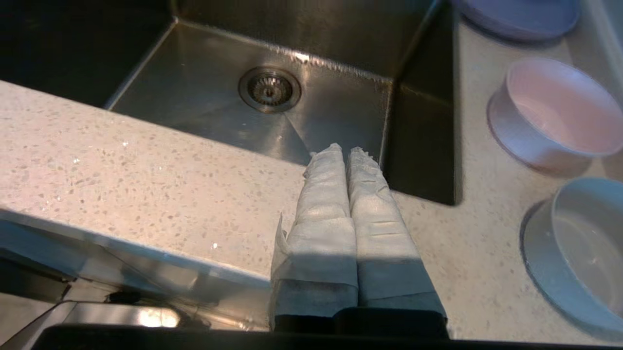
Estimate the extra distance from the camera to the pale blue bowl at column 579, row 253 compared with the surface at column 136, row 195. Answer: About 46 millimeters
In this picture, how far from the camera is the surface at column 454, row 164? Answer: About 323 millimeters
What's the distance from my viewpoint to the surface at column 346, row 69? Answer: About 668 millimeters
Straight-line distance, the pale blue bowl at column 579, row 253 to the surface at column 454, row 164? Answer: About 131 millimeters
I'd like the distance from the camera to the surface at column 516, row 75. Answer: About 331 millimeters
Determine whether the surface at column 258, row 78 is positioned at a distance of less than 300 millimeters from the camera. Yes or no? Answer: No
